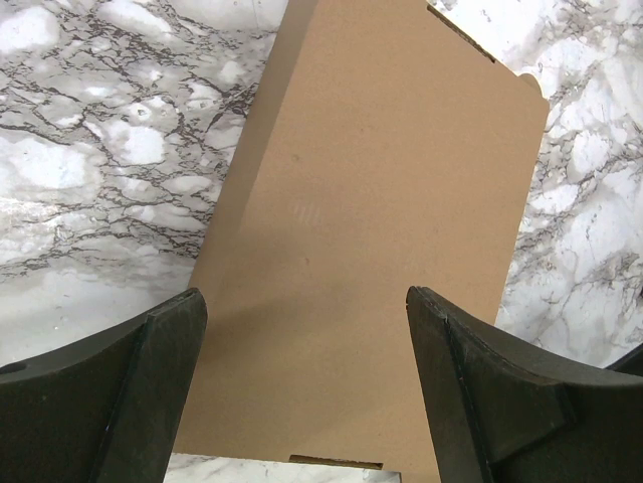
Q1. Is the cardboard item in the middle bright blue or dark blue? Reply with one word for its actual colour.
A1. Brown

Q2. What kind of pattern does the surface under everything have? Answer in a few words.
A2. Grey and white marble veining

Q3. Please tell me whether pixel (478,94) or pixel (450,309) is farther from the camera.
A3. Pixel (478,94)

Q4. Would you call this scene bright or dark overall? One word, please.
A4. Bright

